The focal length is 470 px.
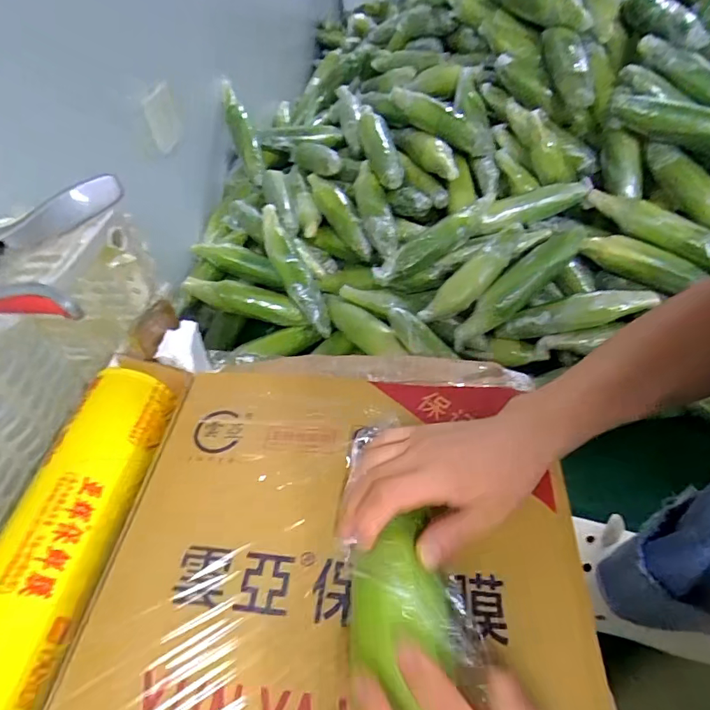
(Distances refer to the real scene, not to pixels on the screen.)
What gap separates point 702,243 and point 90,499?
852 millimetres

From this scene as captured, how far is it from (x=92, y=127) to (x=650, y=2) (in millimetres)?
1115

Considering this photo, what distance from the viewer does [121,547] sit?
1.149 ft

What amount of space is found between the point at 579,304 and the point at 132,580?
2.213 ft

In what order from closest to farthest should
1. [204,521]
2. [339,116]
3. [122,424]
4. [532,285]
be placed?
[204,521]
[122,424]
[532,285]
[339,116]

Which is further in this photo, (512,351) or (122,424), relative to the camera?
(512,351)

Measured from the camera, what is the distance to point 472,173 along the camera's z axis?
0.89m

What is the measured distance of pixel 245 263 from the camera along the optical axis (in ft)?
2.99

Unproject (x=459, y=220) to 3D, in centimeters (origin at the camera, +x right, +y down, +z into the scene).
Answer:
(17.5, -22.6, 79.6)

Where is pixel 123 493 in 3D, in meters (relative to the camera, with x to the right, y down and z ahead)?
(-0.196, 0.117, 0.401)

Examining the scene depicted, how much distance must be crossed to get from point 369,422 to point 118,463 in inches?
8.73

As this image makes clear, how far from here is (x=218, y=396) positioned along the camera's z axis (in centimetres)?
43.4

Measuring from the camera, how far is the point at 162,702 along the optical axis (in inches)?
11.09

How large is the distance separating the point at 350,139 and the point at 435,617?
0.96m

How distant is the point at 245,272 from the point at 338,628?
724mm

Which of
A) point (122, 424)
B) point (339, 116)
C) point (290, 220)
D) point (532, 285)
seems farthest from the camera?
point (339, 116)

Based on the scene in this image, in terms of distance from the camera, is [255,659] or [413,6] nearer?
[255,659]

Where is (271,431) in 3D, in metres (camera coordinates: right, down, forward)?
(-0.072, 0.066, 0.407)

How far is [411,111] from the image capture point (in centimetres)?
91.2

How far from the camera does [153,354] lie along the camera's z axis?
45.9 centimetres

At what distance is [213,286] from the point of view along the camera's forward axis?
2.752ft

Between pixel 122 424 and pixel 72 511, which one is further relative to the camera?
pixel 122 424

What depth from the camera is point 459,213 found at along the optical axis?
80.3cm
